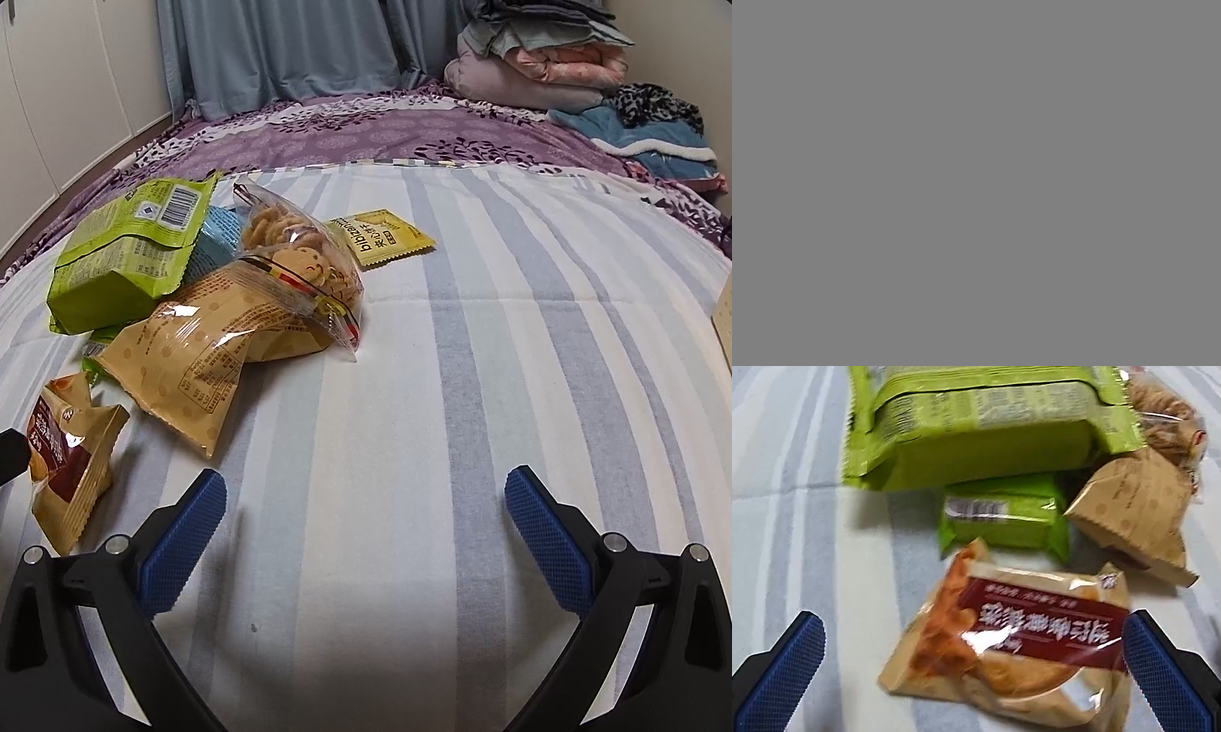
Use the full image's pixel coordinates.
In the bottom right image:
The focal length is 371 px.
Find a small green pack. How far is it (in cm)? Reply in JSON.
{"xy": [1005, 518], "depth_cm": 17.8}
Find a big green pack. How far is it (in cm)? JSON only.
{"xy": [987, 407], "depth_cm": 15.7}
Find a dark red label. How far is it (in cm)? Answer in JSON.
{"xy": [1023, 646], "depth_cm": 12.9}
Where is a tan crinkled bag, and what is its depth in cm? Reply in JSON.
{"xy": [1137, 509], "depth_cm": 16.7}
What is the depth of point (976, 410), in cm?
15.6
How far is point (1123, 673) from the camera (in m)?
0.12
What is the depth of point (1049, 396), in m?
0.16
